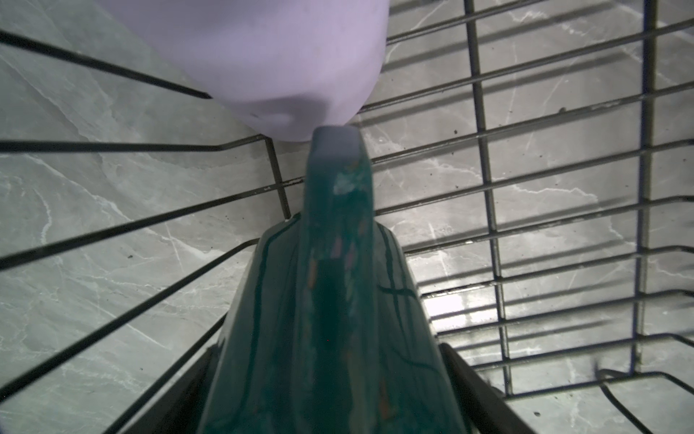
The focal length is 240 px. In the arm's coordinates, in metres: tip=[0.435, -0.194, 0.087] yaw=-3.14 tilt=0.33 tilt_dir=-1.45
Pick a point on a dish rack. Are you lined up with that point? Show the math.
Dish rack: at (608, 377)
Going straight down, the gripper lands at: (334, 283)
Error right in the image ≈ 0.195 m
Error up in the image ≈ -0.064 m
Image right, in the arm's axes = (cos(yaw), sin(yaw)) = (cos(-3.14), sin(-3.14)) = (-1.000, -0.002)
Image up, in the arm's axes = (-sin(yaw), cos(yaw)) = (0.002, -1.000)
Move = error right · image right + error up · image up = 0.195 · (-1.000, -0.002) + (-0.064) · (0.002, -1.000) = (-0.195, 0.064) m
New position = tip + move = (0.435, -0.194) + (-0.195, 0.064) = (0.240, -0.130) m
Length of the move = √((-0.195)² + 0.064²) = 0.205 m
Lined up (within 0.02 m)? 0.205 ≥ 0.02, so no
